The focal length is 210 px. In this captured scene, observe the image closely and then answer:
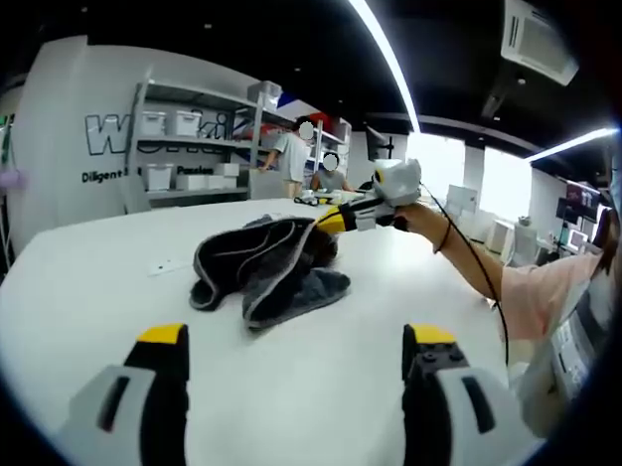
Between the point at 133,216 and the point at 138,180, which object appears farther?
the point at 138,180

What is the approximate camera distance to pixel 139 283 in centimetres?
26.2

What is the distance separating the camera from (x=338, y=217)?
0.346 m

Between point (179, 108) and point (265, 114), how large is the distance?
1236 millimetres

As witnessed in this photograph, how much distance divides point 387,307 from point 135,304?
0.398 meters

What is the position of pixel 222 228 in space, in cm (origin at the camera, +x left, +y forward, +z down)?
(28.3, 62.6, -1.6)

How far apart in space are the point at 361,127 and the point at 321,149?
2.288m

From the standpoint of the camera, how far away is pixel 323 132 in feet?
12.759

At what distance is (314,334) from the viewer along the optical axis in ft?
0.805

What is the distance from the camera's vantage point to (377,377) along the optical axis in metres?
0.179

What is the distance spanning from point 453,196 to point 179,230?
5.913 m

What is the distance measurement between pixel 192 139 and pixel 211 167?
37.32 inches

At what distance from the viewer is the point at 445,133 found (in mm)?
4416

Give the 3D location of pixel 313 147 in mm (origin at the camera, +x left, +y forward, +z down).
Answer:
(-58, 3922, -1697)

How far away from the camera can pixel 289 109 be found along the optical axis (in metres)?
3.790

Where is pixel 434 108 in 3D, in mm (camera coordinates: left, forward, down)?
(-2906, 3582, -2859)

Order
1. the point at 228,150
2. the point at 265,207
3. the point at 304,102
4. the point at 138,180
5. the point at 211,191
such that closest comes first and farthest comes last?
1. the point at 265,207
2. the point at 138,180
3. the point at 211,191
4. the point at 228,150
5. the point at 304,102

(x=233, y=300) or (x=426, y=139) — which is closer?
(x=233, y=300)

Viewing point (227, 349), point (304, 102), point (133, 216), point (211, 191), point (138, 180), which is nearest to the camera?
point (227, 349)

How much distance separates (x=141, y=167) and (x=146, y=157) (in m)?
0.132

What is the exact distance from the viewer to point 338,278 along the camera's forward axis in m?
0.350

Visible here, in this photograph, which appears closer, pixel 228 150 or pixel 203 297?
pixel 203 297

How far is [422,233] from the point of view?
13.74 inches
